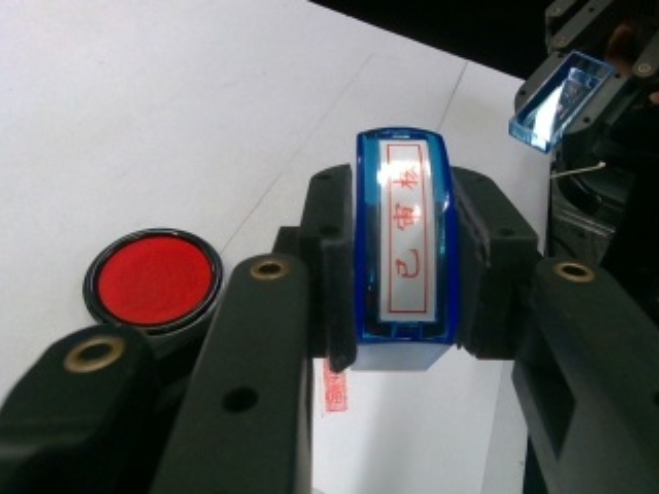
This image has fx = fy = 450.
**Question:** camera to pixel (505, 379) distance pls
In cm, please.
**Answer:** ~25.0 cm

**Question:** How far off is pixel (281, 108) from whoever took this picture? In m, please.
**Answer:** ~0.375 m

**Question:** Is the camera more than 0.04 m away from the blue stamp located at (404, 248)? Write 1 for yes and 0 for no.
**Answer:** 1

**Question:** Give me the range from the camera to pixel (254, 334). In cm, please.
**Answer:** ~6.5 cm

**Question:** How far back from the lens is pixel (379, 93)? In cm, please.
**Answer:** ~41.3 cm

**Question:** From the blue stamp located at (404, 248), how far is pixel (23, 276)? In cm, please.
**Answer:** ~23.9 cm

